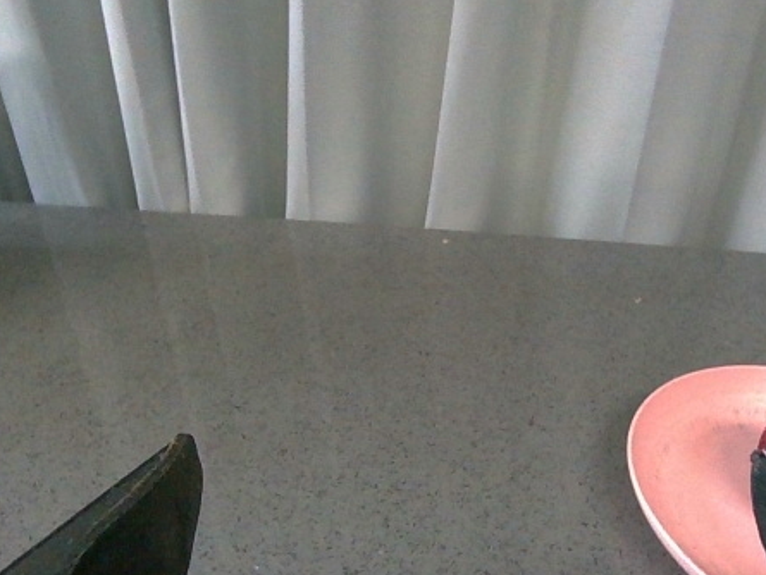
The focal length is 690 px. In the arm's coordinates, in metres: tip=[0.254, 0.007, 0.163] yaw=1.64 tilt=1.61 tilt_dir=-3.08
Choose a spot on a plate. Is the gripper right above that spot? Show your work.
Plate: pixel (696, 429)
Spot straight below the gripper: below the image
Offset right in the image ≈ 0.195 m
Offset up in the image ≈ 0.297 m
Image right, in the arm's axes = (cos(yaw), sin(yaw)) = (cos(1.64), sin(1.64)) = (-0.069, 0.998)
Image up, in the arm's axes = (-sin(yaw), cos(yaw)) = (-0.998, -0.069)
Move = offset right × image right + offset up × image up = 0.195 × (-0.069, 0.998) + 0.297 × (-0.998, -0.069) = (-0.310, 0.174) m
Target = tip + move = (0.254, 0.007) + (-0.310, 0.174) = (-0.056, 0.181) m
Length of the move = √((-0.310)² + 0.174²) = 0.355 m
Lined up (within 0.02 m)? 0.355 ≥ 0.02, so no
